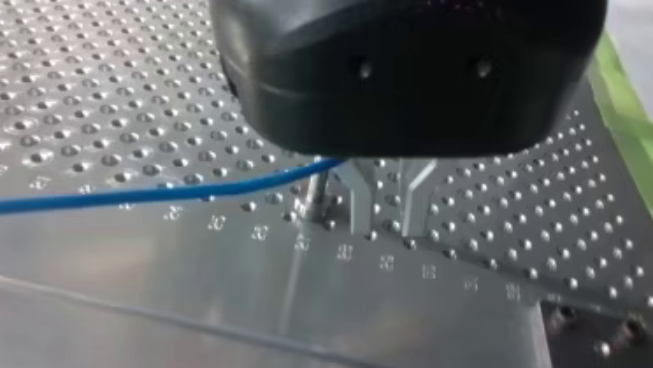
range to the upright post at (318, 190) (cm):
25.1
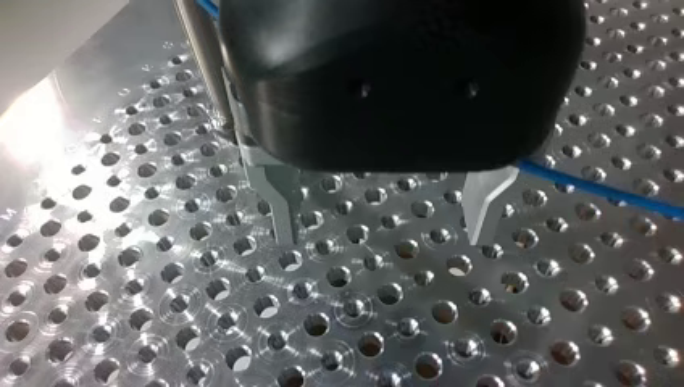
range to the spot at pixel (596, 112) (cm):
22.2
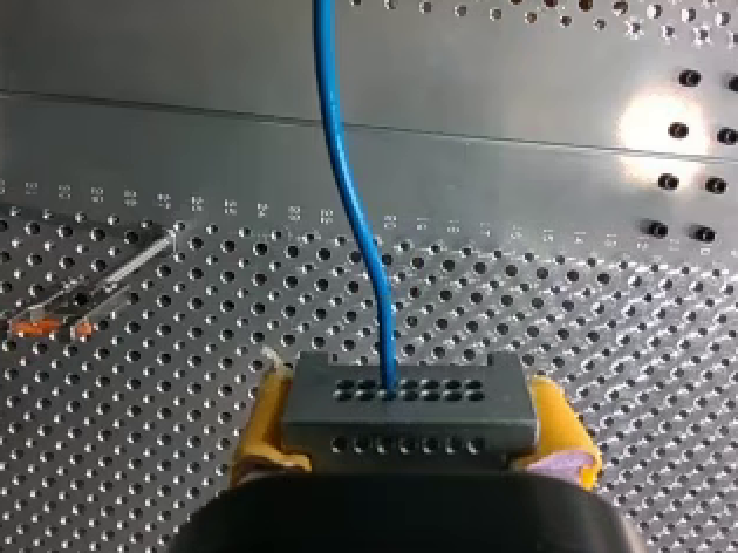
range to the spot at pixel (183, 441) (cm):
48.8
